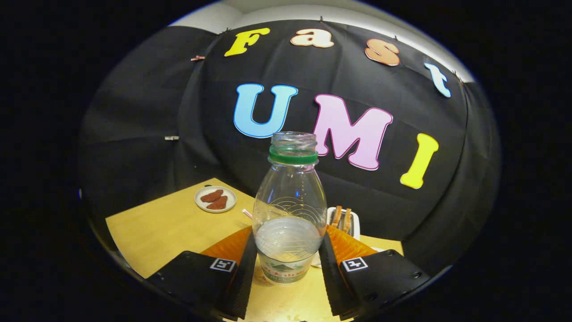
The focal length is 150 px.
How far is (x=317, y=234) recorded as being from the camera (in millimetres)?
99

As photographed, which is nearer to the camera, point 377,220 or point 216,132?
point 377,220

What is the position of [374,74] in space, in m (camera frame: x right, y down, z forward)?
(0.381, -0.477, 0.443)

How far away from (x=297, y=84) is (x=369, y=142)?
17.02 inches

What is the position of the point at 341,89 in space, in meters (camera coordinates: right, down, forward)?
(0.221, -0.379, 0.517)

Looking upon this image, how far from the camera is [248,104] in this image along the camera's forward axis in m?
0.664

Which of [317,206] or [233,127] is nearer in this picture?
[317,206]

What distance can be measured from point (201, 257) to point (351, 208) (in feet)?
2.238

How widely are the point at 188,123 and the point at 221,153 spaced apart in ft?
1.396

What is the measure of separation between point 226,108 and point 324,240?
2.790ft

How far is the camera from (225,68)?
657 mm

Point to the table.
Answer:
(170, 228)

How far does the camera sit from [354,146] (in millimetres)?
558

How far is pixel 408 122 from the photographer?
45.3cm

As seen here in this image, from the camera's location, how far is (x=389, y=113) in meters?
0.475

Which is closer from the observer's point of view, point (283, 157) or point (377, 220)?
point (283, 157)

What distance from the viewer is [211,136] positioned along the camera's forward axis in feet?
2.629

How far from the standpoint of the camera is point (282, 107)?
24.23 inches
